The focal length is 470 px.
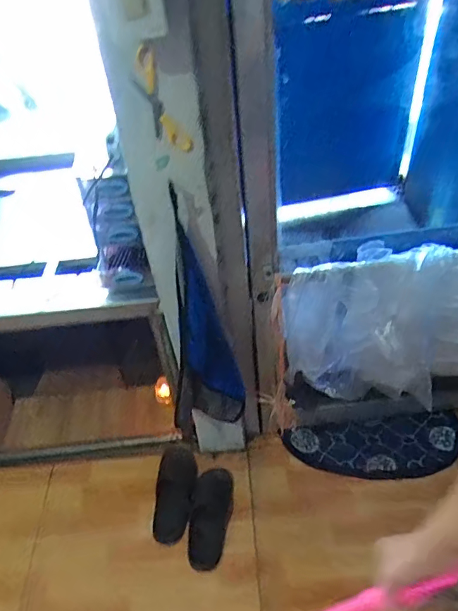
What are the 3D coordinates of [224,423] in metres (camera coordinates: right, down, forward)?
(-0.012, 0.357, 1.421)

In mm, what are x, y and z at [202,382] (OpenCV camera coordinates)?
(-64, 184, 1113)

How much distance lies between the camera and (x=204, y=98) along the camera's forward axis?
0.750 meters

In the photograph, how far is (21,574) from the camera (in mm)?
1242

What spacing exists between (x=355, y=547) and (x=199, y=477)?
19.36 inches

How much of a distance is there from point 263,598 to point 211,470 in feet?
1.236

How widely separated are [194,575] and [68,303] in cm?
79.9

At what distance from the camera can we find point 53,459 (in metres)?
1.629

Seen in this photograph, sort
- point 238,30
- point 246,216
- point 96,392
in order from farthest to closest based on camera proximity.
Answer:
point 96,392
point 246,216
point 238,30

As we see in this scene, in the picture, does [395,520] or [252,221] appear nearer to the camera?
[252,221]

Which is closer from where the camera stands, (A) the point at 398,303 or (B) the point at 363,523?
(A) the point at 398,303

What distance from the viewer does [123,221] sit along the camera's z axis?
1.088 metres

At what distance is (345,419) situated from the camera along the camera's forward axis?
1.556m

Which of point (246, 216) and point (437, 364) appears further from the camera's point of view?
point (437, 364)

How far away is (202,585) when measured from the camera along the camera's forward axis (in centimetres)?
124.2

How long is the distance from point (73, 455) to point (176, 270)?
106.2 cm

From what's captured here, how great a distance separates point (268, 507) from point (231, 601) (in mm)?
277

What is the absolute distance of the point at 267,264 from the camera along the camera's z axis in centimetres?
101.1

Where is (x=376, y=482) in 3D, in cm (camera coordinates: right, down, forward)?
(45.1, 54.0, 143.3)

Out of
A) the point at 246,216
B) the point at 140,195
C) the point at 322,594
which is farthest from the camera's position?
the point at 322,594

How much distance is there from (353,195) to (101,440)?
195.4 cm

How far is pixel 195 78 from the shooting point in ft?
2.314

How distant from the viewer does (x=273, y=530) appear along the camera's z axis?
137.2 centimetres
